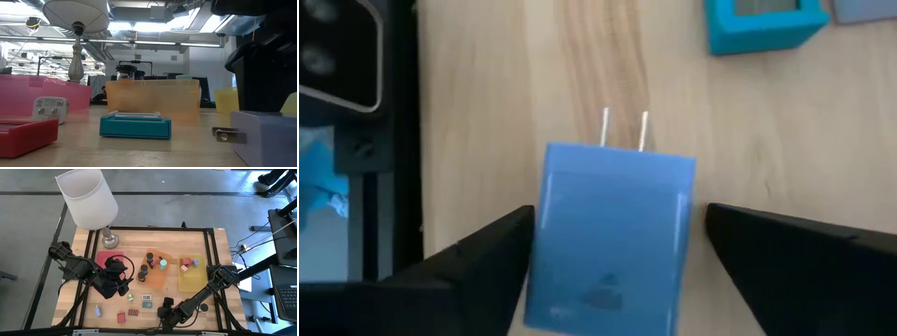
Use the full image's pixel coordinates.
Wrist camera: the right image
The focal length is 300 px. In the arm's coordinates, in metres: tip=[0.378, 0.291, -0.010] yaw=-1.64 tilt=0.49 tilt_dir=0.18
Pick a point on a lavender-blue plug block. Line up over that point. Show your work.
Lavender-blue plug block: at (615, 232)
Going straight down, the gripper lands at: (625, 217)
Gap right in the picture ~ -0.002 m
Gap up in the picture ~ -0.003 m
Picture right, in the arm's axes = (cos(yaw), sin(yaw)) = (cos(-1.64), sin(-1.64)) = (-0.069, -0.998)
Picture up, in the arm's axes = (-sin(yaw), cos(yaw)) = (0.998, -0.069)
Move = gap right * picture right + gap up * picture up = -0.002 * (-0.069, -0.998) + (-0.003) * (0.998, -0.069) = (-0.003, 0.002) m
New position = tip + move = (0.378, 0.291) + (-0.003, 0.002) = (0.375, 0.293) m
Distance to move = sqrt((-0.003)**2 + 0.002**2) = 0.004 m
Lined up to begin with (within 0.02 m)? 0.004 < 0.02, so yes
